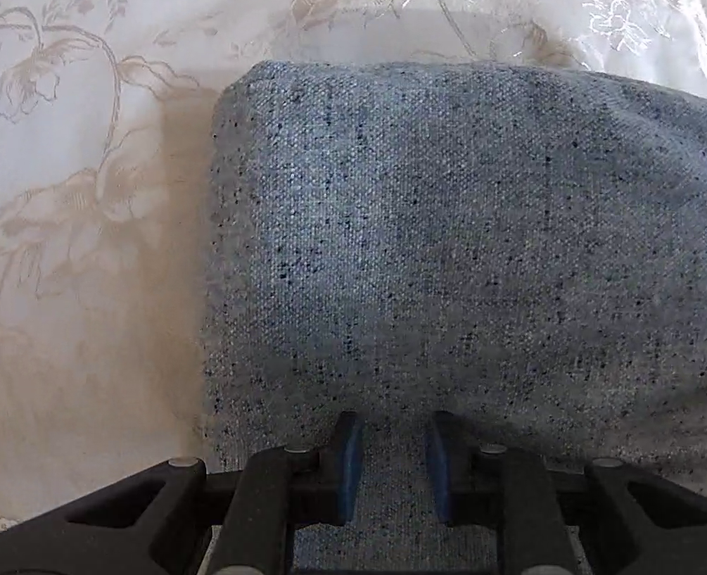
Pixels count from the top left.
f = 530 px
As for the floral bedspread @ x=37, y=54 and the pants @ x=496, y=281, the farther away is the floral bedspread.
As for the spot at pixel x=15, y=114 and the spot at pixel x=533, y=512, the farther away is the spot at pixel x=15, y=114.
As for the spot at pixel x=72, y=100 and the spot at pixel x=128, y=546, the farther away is the spot at pixel x=72, y=100.
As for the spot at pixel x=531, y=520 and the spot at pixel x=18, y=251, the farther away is the spot at pixel x=18, y=251.
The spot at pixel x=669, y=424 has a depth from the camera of 126 millimeters.
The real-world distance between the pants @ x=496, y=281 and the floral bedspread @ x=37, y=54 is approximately 233 millimeters.
